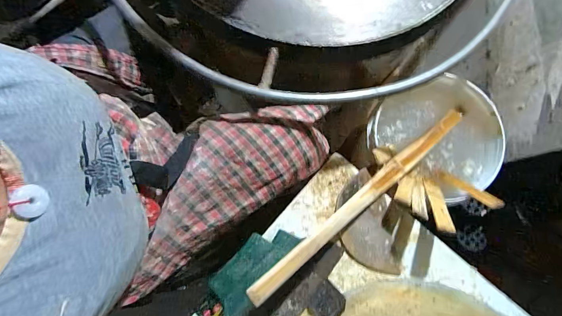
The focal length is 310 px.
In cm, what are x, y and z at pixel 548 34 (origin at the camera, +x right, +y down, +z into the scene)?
(61.0, -28.1, 67.0)

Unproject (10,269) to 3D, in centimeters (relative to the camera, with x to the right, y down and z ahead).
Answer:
(-18.5, 7.7, 22.0)

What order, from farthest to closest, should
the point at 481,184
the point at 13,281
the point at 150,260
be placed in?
the point at 481,184 > the point at 150,260 > the point at 13,281

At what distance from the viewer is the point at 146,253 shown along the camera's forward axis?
445 millimetres

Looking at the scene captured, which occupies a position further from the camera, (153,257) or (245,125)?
(245,125)

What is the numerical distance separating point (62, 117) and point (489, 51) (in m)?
0.988

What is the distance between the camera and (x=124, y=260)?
0.927ft

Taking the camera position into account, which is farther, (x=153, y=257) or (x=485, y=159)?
(x=485, y=159)

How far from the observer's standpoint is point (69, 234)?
25.6 cm

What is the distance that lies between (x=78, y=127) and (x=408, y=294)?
22.07 inches

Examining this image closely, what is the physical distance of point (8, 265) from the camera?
22.0cm

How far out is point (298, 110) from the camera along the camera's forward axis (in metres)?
0.546

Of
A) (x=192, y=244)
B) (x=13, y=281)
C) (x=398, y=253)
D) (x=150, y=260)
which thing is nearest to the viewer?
(x=13, y=281)

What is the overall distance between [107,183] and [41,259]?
7.4 cm

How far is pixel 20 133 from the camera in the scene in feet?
0.778

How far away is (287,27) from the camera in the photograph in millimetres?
493

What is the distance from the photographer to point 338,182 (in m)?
0.609

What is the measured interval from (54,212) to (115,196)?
4.7 centimetres

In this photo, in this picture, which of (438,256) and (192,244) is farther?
(438,256)

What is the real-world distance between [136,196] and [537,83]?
2.812ft

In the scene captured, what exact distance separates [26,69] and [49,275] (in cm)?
16.0

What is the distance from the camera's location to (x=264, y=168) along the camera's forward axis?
52.1 cm

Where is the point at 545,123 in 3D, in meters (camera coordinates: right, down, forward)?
(0.582, -0.077, 0.643)
